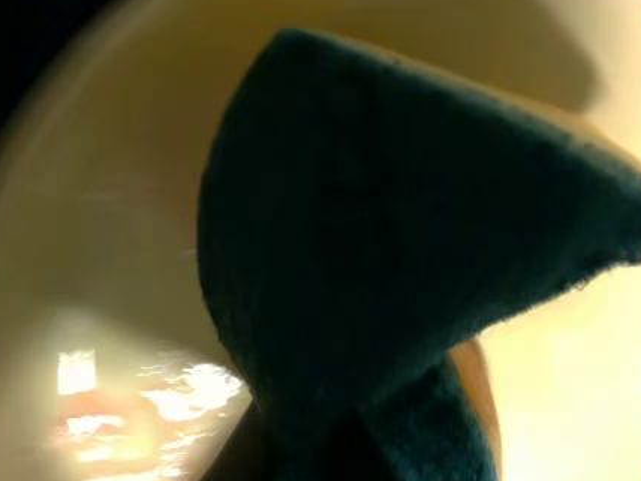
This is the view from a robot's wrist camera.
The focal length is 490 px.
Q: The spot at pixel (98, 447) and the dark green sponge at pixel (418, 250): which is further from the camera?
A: spot at pixel (98, 447)
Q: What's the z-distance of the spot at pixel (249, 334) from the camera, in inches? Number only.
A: 2.9
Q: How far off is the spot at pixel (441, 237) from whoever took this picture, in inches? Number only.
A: 2.8
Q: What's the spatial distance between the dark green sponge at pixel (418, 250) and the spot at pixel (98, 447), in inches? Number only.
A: 3.2
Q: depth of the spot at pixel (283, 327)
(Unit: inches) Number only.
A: 2.8
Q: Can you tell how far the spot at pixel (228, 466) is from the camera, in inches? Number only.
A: 2.5
